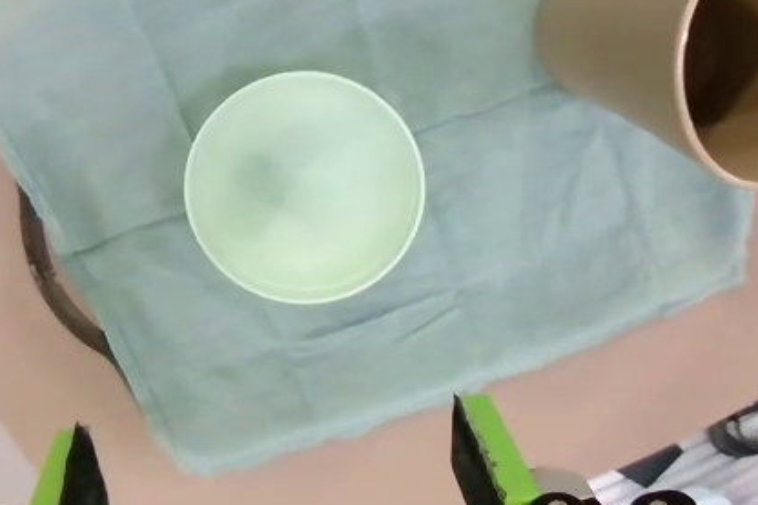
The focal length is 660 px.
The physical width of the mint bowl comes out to 12cm.
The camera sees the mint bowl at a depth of 36cm.
